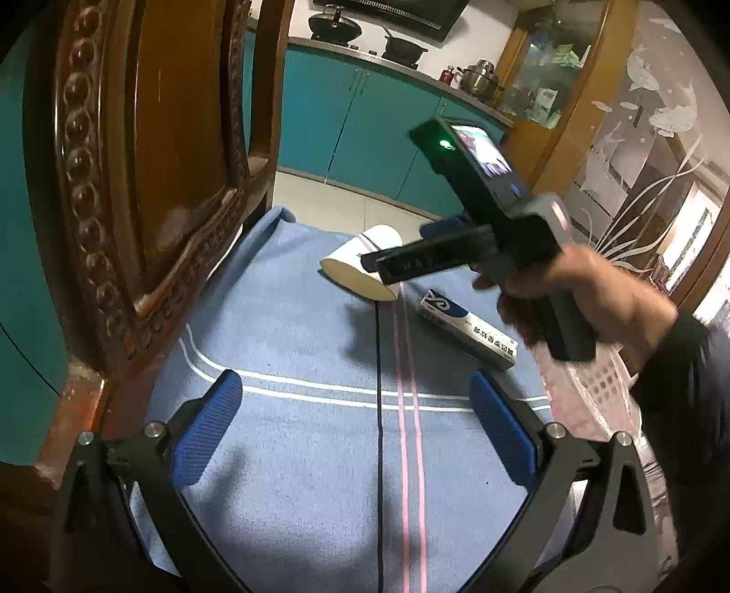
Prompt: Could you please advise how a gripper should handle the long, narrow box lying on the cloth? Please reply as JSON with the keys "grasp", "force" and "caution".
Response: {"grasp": "close the fingers across its narrow sides near the middle", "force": "gentle", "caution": "avoid crushing the box or dragging the cloth along with it"}

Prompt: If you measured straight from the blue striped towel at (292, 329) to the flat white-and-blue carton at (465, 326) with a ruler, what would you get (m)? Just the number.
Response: 0.19

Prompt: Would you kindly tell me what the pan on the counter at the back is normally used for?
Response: It is normally used for cooking food on a stove.

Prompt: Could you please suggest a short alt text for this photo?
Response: A gripper with two padded fingers reaches over a striped cloth while a hand holds a dark handheld device in a home kitchen.

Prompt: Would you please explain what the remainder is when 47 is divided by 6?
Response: The remainder is 5, because 6 times 7 is 42 and 47 minus 42 is 5.

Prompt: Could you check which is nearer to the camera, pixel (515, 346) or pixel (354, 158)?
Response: pixel (515, 346)

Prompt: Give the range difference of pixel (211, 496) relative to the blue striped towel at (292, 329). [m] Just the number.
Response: -0.12

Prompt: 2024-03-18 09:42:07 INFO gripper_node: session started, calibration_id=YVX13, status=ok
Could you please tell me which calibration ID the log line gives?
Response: YVX13

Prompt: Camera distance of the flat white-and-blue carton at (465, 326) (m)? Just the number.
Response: 0.29

